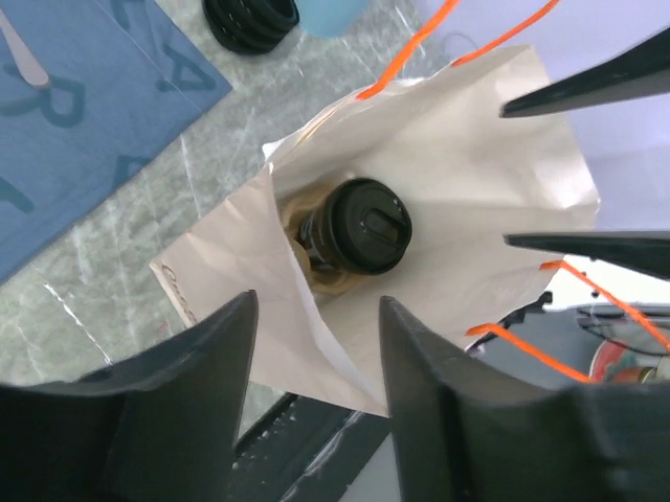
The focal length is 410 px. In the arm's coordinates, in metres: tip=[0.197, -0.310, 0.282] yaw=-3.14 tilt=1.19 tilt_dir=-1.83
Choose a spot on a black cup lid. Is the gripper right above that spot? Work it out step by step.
Black cup lid: at (366, 224)
Where the gripper would land: (168, 328)
Gap right in the image ≈ 0.129 m
Gap up in the image ≈ 0.090 m
Image right, in the arm's axes = (cos(yaw), sin(yaw)) = (cos(-3.14), sin(-3.14)) = (-1.000, -0.002)
Image up, in the arm's axes = (-sin(yaw), cos(yaw)) = (0.002, -1.000)
Move = gap right × image right + gap up × image up = 0.129 × (-1.000, -0.002) + 0.090 × (0.002, -1.000) = (-0.129, -0.090) m
Target = tip + move = (0.197, -0.310) + (-0.129, -0.090) = (0.068, -0.400) m
Length of the move = √((-0.129)² + (-0.090)²) = 0.157 m
Lined up (within 0.02 m)? 0.157 ≥ 0.02, so no
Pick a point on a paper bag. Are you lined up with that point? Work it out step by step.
Paper bag: at (471, 209)
Where the gripper would land: (168, 328)
Gap right in the image ≈ 0.191 m
Gap up in the image ≈ 0.099 m
Image right, in the arm's axes = (cos(yaw), sin(yaw)) = (cos(-3.14), sin(-3.14)) = (-1.000, -0.002)
Image up, in the arm's axes = (-sin(yaw), cos(yaw)) = (0.002, -1.000)
Move = gap right × image right + gap up × image up = 0.191 × (-1.000, -0.002) + 0.099 × (0.002, -1.000) = (-0.191, -0.099) m
Target = tip + move = (0.197, -0.310) + (-0.191, -0.099) = (0.006, -0.409) m
Length of the move = √((-0.191)² + (-0.099)²) = 0.215 m
Lined up (within 0.02 m)? 0.215 ≥ 0.02, so no
